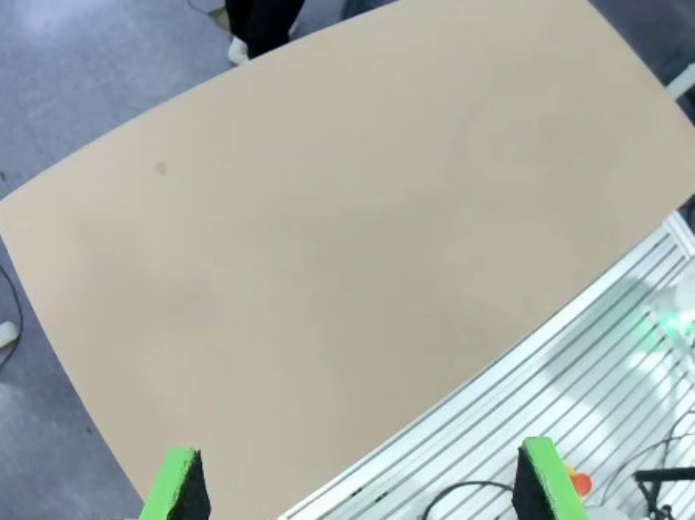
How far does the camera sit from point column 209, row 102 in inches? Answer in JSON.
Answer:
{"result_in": 32.8}
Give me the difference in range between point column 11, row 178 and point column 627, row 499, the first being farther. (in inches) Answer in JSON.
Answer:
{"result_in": 31.6}
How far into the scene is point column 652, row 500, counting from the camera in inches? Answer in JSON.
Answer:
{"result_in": 33.1}
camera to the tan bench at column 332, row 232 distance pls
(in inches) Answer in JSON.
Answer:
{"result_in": 31.2}
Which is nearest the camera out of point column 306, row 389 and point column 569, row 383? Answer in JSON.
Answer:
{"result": "point column 306, row 389"}
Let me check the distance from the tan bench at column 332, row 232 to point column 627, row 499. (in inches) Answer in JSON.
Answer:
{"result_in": 28.1}
